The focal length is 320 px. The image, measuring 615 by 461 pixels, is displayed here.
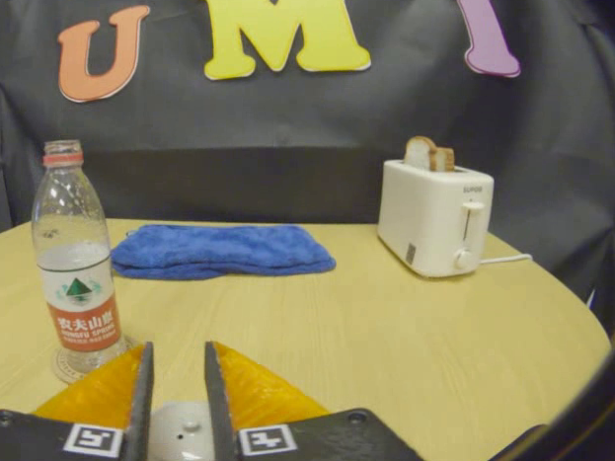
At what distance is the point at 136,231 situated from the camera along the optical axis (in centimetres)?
52.6

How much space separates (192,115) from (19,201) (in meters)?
0.66

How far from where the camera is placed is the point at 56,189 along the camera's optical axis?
16.2 cm

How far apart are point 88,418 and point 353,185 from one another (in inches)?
25.36

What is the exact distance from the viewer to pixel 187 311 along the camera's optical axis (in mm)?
359

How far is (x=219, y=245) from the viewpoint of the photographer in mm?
512

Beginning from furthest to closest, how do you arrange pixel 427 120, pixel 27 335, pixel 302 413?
1. pixel 427 120
2. pixel 27 335
3. pixel 302 413

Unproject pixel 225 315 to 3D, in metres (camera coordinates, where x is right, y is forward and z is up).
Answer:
(-0.091, 0.361, -0.116)

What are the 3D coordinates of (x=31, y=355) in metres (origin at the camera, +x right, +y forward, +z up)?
(-0.256, 0.207, -0.160)

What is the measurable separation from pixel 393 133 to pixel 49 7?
44.56 inches

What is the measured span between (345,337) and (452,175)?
0.29 m

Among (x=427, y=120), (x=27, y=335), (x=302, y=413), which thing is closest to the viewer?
(x=302, y=413)

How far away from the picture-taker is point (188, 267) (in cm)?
44.9

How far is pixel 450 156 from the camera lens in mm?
485

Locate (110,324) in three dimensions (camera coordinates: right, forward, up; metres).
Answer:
(-0.148, 0.207, -0.090)

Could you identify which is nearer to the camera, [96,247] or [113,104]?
[96,247]

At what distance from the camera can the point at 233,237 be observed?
0.55 meters

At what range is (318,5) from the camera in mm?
537

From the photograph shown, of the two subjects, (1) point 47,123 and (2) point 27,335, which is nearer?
(2) point 27,335

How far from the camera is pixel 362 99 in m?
0.59

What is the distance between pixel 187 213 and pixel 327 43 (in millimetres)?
544

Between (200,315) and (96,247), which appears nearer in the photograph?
(96,247)

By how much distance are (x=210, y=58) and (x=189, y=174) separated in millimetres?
309
